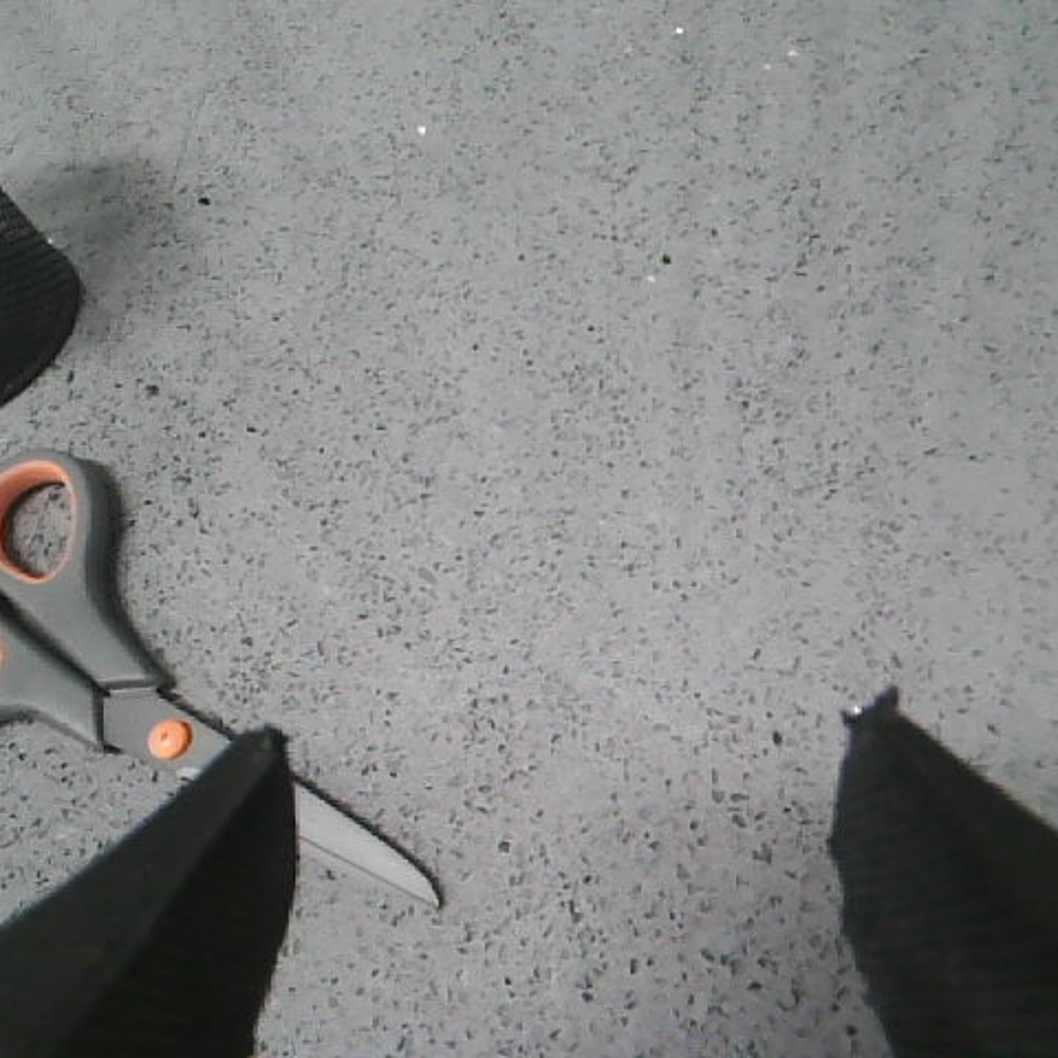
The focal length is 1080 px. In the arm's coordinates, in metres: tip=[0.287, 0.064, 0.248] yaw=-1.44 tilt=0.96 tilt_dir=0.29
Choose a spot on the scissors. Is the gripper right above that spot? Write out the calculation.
Scissors: pixel (71, 666)
Going straight down, the gripper lands at: (723, 995)
Gap right in the image ≈ -0.161 m
Gap up in the image ≈ 0.087 m
Image right, in the arm's axes = (cos(yaw), sin(yaw)) = (cos(-1.44), sin(-1.44)) = (0.130, -0.991)
Image up, in the arm's axes = (-sin(yaw), cos(yaw)) = (0.991, 0.130)
Move = gap right × image right + gap up × image up = -0.161 × (0.130, -0.991) + 0.087 × (0.991, 0.130) = (0.065, 0.171) m
Target = tip + move = (0.287, 0.064) + (0.065, 0.171) = (0.352, 0.235) m
Distance to move = √(0.065² + 0.171²) = 0.183 m
Lined up (within 0.02 m)? 0.183 ≥ 0.02, so no
